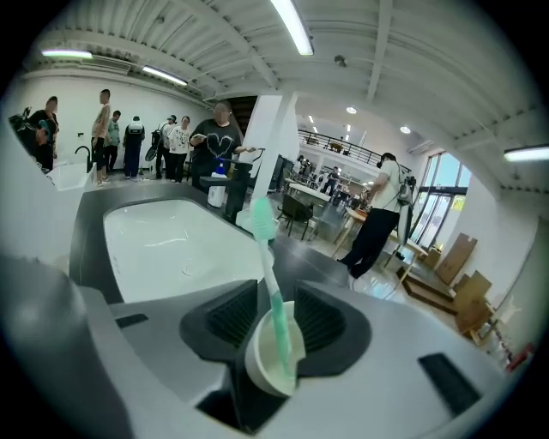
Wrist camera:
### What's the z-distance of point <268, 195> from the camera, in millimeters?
The distance between the lens and point <268, 195> is 2805 mm.

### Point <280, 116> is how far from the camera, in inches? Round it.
Point <280, 116> has a depth from the camera of 79 in.

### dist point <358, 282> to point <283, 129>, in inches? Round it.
A straight line from point <358, 282> to point <283, 129> would be 108 in long.

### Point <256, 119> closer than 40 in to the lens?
nope

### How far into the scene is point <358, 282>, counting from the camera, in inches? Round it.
Point <358, 282> has a depth from the camera of 52 in.

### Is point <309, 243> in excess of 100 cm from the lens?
yep

